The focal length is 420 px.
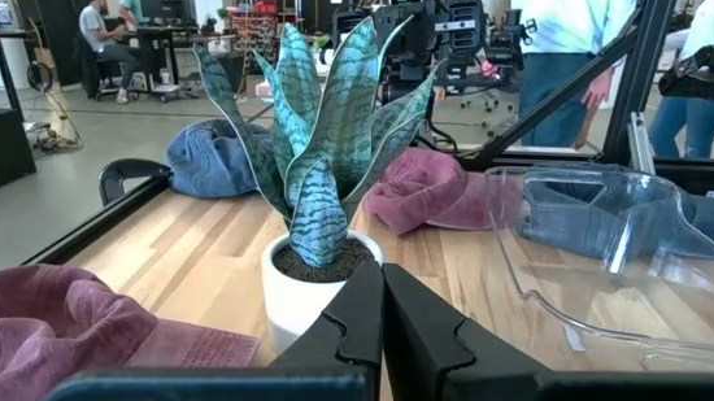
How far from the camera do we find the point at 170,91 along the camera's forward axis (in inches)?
213.63

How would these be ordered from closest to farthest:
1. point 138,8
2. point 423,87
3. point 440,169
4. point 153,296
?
1. point 423,87
2. point 153,296
3. point 440,169
4. point 138,8

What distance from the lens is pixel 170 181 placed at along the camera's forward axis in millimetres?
635

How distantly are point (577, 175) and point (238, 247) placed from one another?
37.5 cm

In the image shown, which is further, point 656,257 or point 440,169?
point 440,169

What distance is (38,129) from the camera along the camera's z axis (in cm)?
396.6

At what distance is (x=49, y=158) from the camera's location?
362.4cm

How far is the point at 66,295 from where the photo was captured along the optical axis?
1.137 feet

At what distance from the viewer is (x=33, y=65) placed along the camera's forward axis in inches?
164.81

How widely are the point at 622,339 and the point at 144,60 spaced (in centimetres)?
571.4

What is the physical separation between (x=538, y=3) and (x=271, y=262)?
2.208 metres

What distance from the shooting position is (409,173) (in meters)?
0.659

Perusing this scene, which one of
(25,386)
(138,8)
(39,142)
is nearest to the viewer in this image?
(25,386)

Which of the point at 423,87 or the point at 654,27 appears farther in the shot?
the point at 654,27

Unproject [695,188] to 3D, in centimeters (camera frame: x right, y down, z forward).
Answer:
(58.0, -2.0, 72.6)

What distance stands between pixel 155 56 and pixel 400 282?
19.052ft

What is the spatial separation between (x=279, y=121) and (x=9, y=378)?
220mm

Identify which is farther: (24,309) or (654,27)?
(654,27)

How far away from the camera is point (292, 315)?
302mm

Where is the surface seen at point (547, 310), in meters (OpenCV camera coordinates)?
(0.172, 0.100, 0.380)

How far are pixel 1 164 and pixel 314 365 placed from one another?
407.1 centimetres

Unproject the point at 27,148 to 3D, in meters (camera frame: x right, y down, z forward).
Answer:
(-2.657, -0.419, 3.325)

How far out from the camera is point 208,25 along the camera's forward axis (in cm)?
488.7
